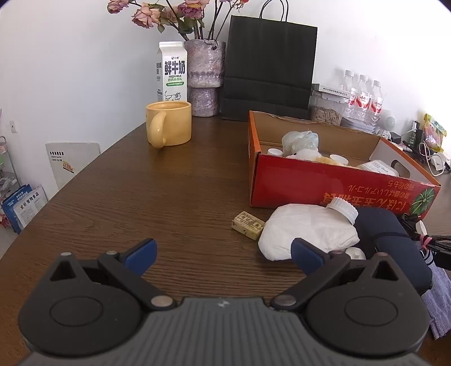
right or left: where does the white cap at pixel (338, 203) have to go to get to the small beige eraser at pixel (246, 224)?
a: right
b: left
b
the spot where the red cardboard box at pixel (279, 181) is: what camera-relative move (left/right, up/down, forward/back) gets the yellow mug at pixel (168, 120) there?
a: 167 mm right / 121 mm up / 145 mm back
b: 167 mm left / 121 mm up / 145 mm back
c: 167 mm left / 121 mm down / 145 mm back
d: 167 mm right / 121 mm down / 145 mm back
d
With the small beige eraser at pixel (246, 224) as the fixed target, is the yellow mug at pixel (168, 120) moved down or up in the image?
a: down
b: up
a
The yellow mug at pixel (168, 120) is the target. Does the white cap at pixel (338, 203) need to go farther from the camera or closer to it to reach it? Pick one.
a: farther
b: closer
a
